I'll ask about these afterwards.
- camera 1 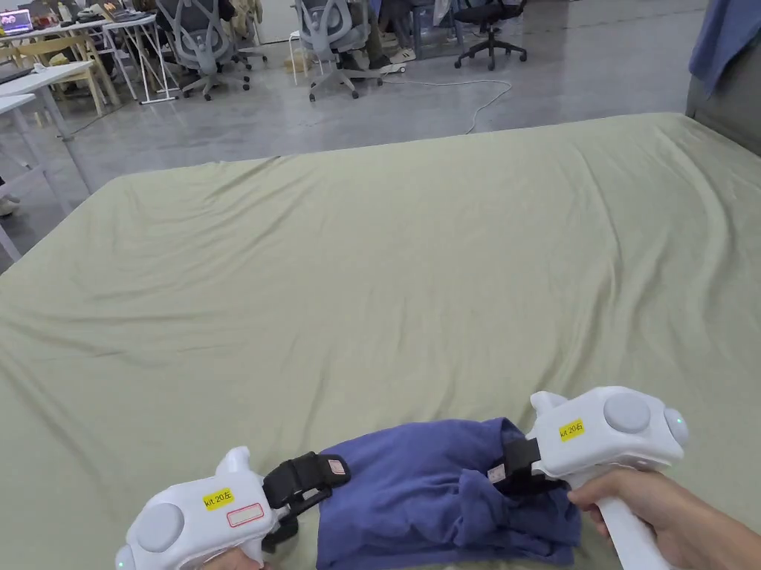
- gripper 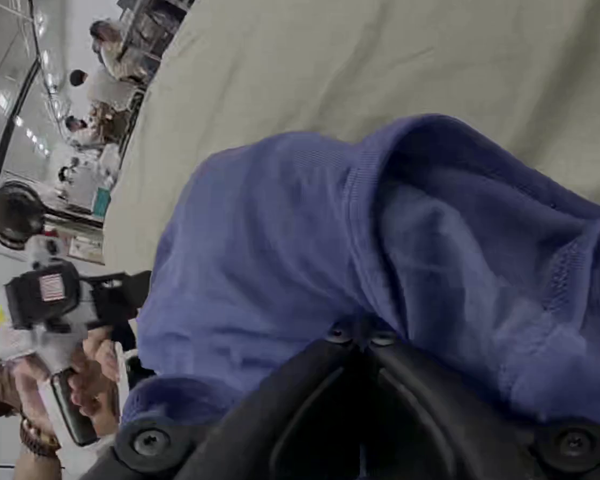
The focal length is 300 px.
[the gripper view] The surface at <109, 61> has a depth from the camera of 84 inches.
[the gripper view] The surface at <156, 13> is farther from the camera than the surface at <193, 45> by 57 inches.
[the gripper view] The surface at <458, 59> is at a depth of 4 inches.
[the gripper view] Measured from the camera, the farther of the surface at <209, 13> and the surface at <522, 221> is the surface at <209, 13>.
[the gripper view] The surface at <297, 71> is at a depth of 8 inches.
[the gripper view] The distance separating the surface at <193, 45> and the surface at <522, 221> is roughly 28 inches.
